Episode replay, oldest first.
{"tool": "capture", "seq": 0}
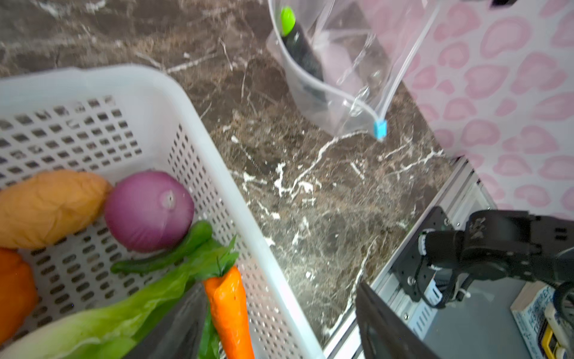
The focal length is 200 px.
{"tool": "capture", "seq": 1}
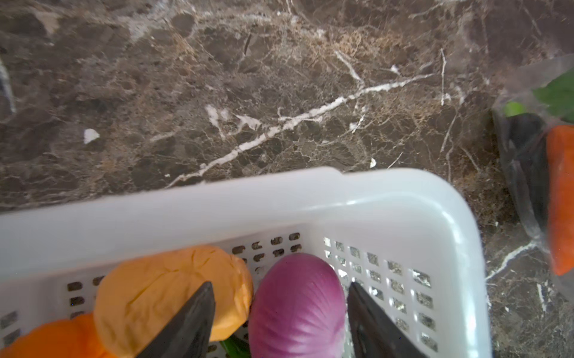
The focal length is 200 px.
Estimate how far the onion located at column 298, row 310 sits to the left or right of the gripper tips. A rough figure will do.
Right by 11 mm
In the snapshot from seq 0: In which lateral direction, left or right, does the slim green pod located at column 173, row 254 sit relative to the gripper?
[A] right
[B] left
[B]
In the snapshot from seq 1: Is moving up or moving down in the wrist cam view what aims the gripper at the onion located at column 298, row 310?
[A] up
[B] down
[B]
